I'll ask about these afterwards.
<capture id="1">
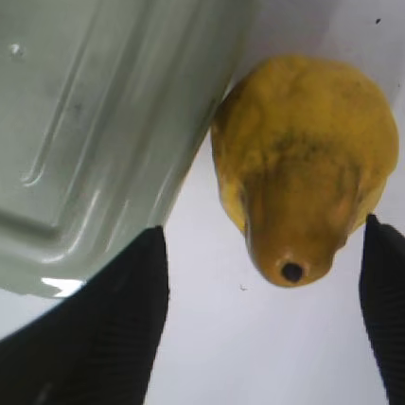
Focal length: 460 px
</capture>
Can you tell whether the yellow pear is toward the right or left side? Right.
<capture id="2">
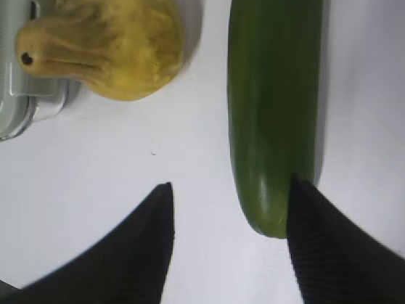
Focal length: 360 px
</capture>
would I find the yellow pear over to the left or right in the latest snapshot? Left.
